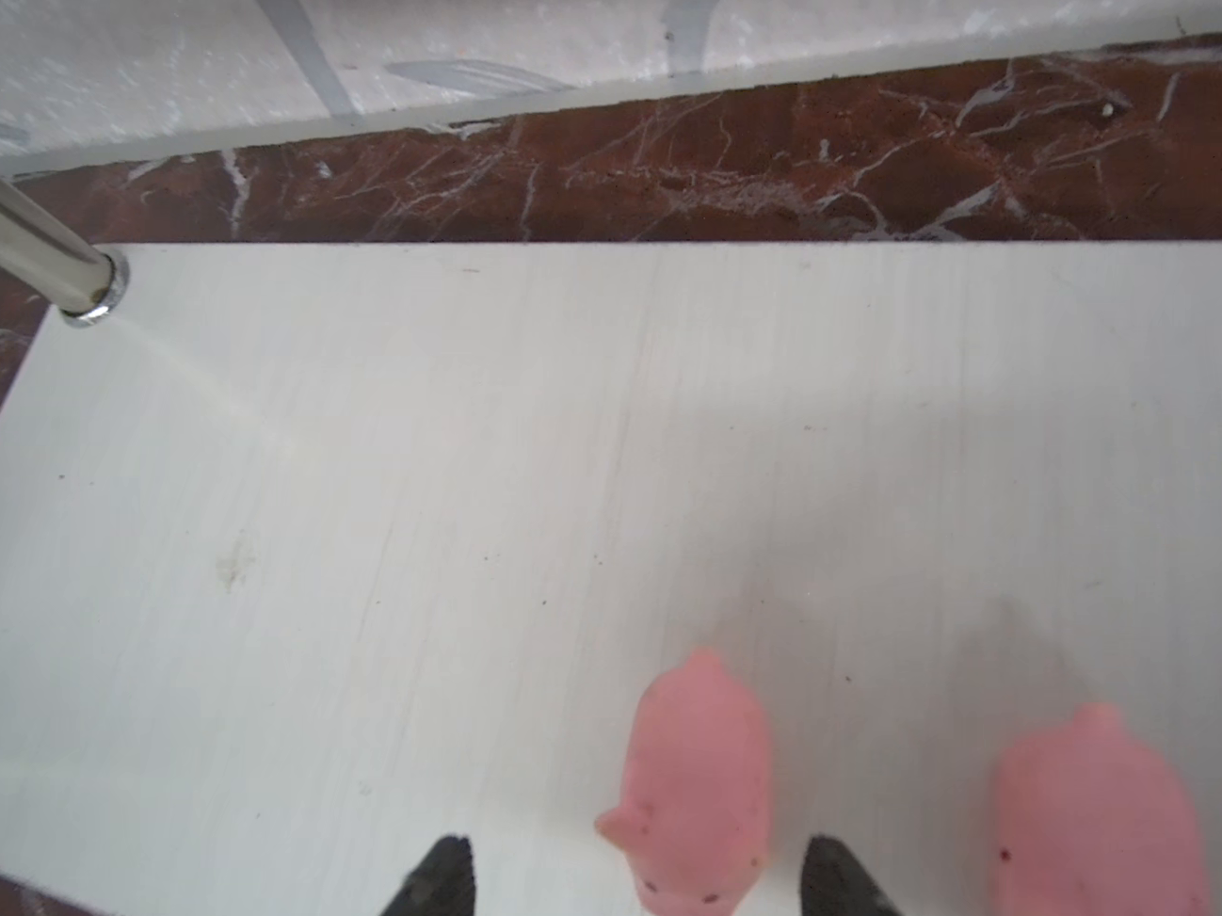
(1) Say the depth of the small pink plastic pig.
A) 0.034 m
B) 0.122 m
C) 0.065 m
Solution: B) 0.122 m
(2) Let's figure out how wide the small pink plastic pig is.
A) 0.030 m
B) 0.016 m
Solution: A) 0.030 m
